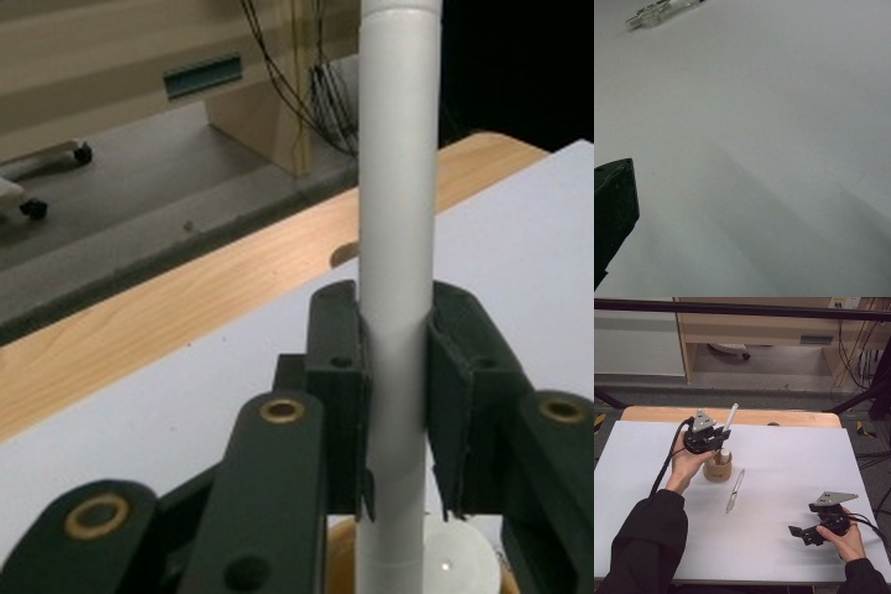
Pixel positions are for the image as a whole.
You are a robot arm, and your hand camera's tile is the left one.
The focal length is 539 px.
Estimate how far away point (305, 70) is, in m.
1.518
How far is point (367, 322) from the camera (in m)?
0.093
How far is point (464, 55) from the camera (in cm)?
130.5
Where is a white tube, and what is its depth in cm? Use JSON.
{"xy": [397, 286], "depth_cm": 8.9}
